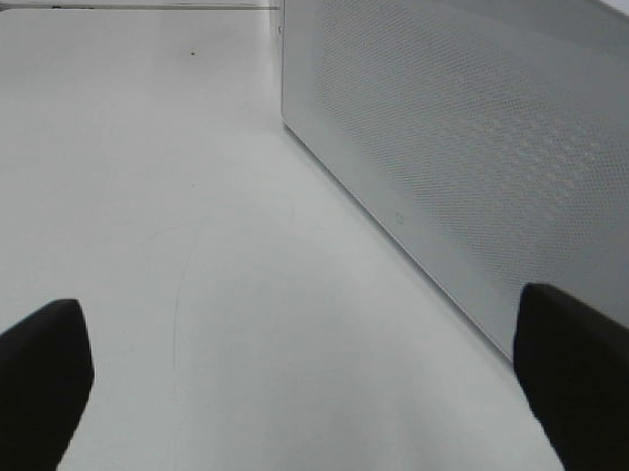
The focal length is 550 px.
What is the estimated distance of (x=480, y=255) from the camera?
37.9cm

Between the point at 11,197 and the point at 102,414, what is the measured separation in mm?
225

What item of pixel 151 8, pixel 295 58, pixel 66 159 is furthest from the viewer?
pixel 151 8

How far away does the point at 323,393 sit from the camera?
0.39 m

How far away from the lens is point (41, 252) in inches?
17.53

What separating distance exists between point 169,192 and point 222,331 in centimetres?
15.1

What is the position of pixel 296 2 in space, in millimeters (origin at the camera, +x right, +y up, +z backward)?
(-14, 187, -435)

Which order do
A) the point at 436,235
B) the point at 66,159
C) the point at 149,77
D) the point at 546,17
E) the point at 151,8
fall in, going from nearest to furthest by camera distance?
the point at 546,17 < the point at 436,235 < the point at 66,159 < the point at 149,77 < the point at 151,8

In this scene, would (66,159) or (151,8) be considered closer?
(66,159)

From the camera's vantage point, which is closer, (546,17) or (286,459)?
(546,17)

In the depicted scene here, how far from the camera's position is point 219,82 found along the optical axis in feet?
1.95

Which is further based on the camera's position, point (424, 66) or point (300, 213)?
point (300, 213)

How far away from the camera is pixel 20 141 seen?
521 mm

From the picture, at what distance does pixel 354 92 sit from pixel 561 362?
34.3 centimetres

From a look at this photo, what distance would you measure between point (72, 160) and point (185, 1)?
30.1 cm

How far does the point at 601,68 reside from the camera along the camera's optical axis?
0.25 metres

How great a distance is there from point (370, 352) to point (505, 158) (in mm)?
172

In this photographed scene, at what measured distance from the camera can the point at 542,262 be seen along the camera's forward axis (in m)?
0.33

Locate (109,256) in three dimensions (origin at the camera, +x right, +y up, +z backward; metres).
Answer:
(-0.166, -0.017, -0.446)

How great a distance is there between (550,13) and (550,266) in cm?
14.3

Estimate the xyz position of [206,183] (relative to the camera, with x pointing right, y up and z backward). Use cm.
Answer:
(-9.9, 4.8, -50.2)

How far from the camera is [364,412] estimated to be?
381 mm

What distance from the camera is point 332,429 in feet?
1.22
